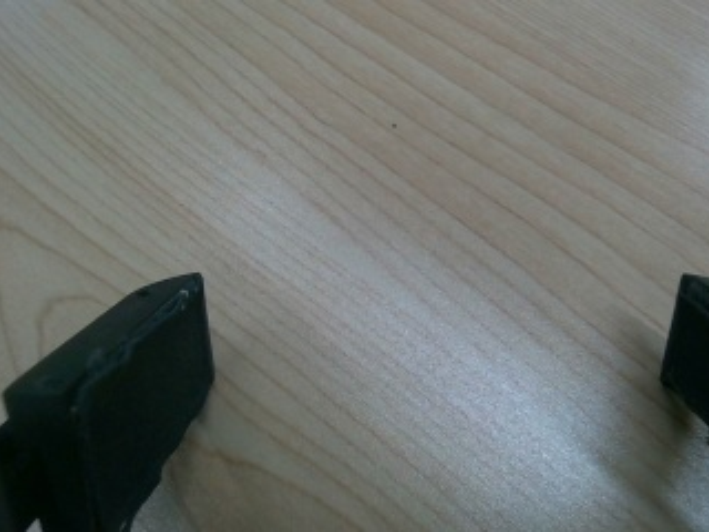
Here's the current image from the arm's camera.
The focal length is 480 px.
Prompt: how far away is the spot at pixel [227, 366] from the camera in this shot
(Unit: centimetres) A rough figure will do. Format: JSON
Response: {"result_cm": 10}

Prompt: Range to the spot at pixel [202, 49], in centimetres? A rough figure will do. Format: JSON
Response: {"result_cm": 15}

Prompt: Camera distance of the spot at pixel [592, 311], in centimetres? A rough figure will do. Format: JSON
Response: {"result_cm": 10}

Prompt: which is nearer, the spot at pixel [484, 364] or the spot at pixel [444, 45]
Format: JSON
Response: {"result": "spot at pixel [484, 364]"}

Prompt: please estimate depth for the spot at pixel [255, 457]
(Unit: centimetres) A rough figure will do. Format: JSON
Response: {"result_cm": 9}

